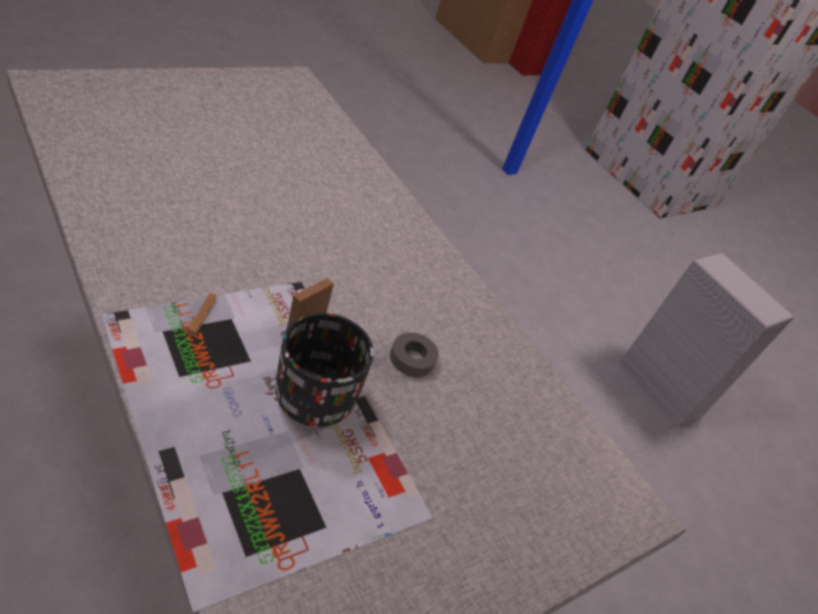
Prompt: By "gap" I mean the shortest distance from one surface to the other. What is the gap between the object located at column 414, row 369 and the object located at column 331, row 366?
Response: 6.9 centimetres

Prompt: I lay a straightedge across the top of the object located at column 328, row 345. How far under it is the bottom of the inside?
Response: 8.7 centimetres

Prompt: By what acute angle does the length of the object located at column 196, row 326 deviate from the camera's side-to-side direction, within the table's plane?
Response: 80°

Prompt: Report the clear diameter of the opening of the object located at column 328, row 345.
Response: 9.9 centimetres

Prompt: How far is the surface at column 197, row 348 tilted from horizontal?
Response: 0°

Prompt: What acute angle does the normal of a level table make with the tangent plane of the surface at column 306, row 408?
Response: 3°

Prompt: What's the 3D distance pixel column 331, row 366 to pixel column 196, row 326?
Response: 17.8 centimetres

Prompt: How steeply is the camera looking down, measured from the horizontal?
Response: 42°

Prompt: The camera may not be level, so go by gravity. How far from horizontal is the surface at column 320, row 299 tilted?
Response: 90°

